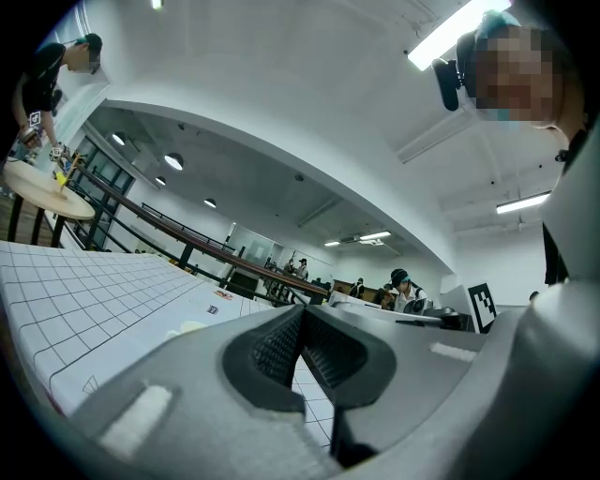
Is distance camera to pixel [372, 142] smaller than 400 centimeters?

Yep.

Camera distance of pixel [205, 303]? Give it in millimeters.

Roughly 563 millimeters from the viewpoint.

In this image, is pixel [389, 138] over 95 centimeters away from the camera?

Yep.

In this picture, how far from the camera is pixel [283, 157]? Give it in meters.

Roughly 1.372 meters.

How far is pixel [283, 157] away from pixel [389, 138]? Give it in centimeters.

Straight line: 178.2 centimeters.

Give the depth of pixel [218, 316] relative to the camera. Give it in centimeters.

It's 51.4 centimeters away.

